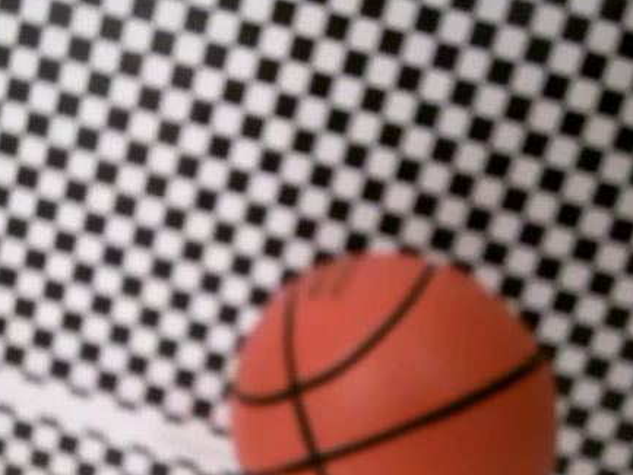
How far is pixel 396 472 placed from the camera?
0.240 feet

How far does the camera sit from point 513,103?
12.8 cm

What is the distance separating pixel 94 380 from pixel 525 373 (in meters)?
0.10

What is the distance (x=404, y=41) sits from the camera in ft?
0.41

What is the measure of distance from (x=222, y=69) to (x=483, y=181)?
68 millimetres

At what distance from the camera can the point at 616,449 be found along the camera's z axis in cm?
14.0

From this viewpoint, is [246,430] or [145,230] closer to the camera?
[246,430]

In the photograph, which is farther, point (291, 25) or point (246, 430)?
point (291, 25)

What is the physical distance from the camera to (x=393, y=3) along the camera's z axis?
12.3 cm

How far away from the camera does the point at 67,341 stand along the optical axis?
127 mm

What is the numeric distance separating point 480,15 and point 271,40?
0.157 feet

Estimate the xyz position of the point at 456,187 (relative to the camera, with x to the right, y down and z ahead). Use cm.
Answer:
(3.4, -1.2, 12.9)

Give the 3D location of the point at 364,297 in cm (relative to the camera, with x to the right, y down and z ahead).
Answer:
(0.8, 1.0, 8.6)

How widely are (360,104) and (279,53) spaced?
2.2 centimetres

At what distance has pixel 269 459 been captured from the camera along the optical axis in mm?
82

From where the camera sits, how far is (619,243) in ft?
0.44

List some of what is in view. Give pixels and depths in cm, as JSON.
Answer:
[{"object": "basketball", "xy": [395, 420], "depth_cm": 7.4}]
